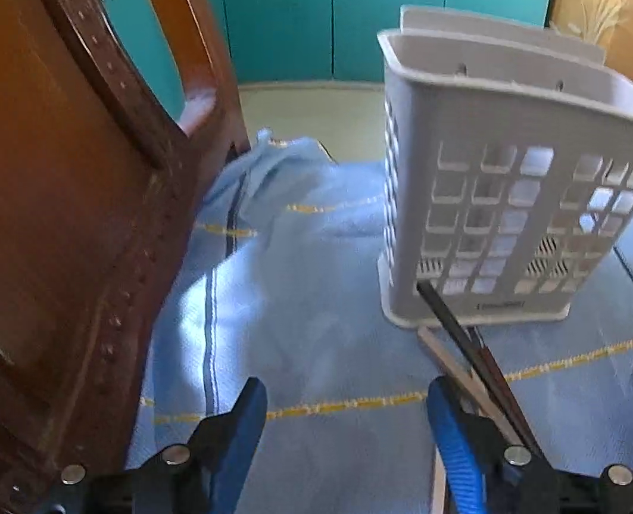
In this photo, of the spot at pixel 196,96 and the white slotted utensil holder at 516,197, the more distant one is the spot at pixel 196,96.
The depth of the spot at pixel 598,472 is 14 cm.
From where the picture was taken, the blue cloth at 302,298 is about 23 cm away.
